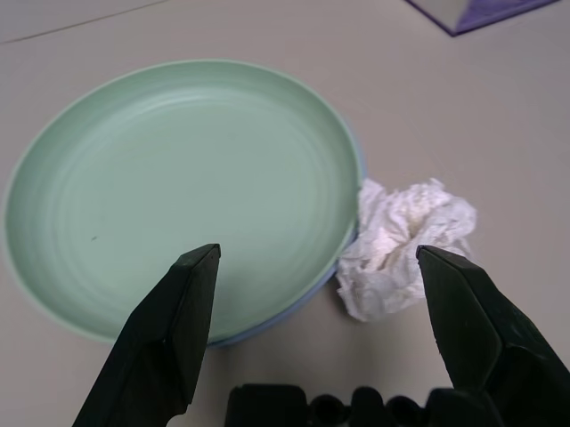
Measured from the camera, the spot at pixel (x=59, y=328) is 18.5 centimetres away.
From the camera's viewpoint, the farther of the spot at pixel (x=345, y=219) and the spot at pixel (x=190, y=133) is the spot at pixel (x=190, y=133).
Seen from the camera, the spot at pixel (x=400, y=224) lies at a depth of 16.2 centimetres.
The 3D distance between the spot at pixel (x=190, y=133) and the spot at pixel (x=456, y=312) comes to 20.1 centimetres.
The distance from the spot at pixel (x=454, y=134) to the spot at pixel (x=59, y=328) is 27.0 centimetres.
